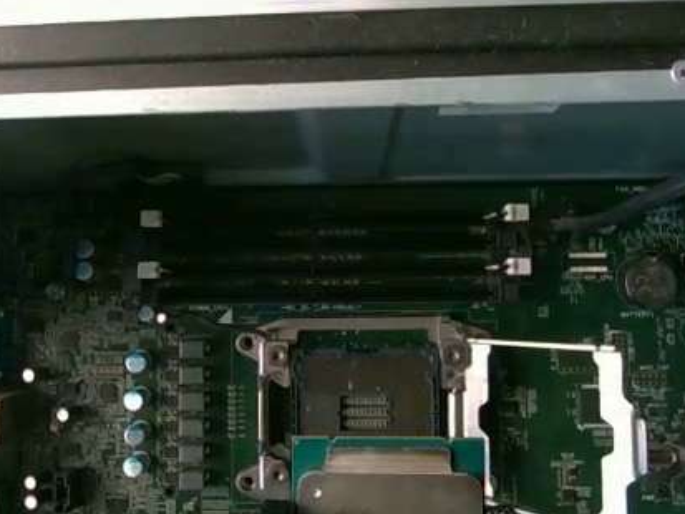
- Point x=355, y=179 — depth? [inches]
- 10.3 in
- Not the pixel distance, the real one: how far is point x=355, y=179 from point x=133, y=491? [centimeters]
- 15.5 cm
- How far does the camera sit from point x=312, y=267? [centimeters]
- 26.6 cm
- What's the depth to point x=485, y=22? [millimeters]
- 122 mm
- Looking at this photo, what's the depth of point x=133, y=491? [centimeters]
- 26.5 cm
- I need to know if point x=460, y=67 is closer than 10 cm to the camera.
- nope
